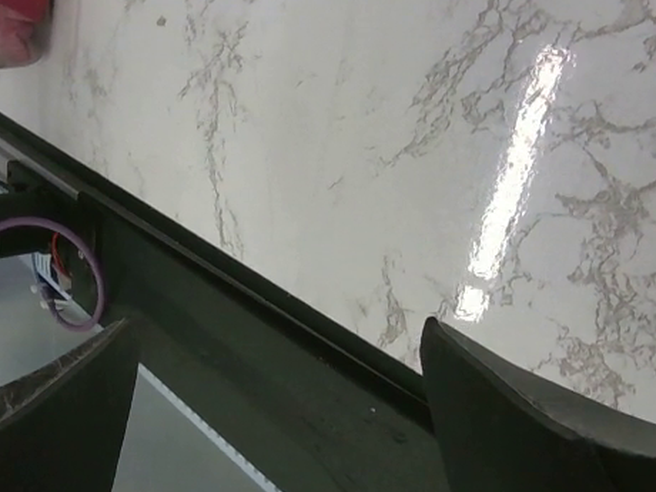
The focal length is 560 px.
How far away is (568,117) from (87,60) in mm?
397

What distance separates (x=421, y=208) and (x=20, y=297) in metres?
0.572

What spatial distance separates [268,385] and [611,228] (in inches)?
9.29

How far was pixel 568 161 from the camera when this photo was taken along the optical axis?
0.773 feet

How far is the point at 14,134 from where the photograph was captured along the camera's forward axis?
0.596 m

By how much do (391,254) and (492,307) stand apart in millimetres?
59

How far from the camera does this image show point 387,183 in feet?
0.961

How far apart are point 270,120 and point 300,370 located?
0.158m

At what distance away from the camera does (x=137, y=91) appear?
0.425 m

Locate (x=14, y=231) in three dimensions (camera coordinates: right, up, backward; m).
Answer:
(-0.288, 0.013, -0.491)

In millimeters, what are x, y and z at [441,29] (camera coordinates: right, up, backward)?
(51, 99, -261)

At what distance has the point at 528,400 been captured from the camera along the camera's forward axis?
92 millimetres

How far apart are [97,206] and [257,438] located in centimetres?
25.6

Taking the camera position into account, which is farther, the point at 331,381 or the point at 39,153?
the point at 39,153

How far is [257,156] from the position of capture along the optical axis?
0.351 metres

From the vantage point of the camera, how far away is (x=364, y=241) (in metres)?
0.309

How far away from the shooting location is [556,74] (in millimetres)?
233

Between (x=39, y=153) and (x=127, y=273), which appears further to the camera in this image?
(x=39, y=153)

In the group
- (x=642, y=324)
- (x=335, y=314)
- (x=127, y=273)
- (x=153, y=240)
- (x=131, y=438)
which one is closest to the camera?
(x=642, y=324)

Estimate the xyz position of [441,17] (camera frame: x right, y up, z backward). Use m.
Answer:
(0.051, 0.104, -0.260)

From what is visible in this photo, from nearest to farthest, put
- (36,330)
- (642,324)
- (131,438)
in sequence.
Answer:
(642,324), (131,438), (36,330)

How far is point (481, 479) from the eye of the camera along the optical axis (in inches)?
4.22

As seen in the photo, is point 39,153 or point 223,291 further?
point 39,153
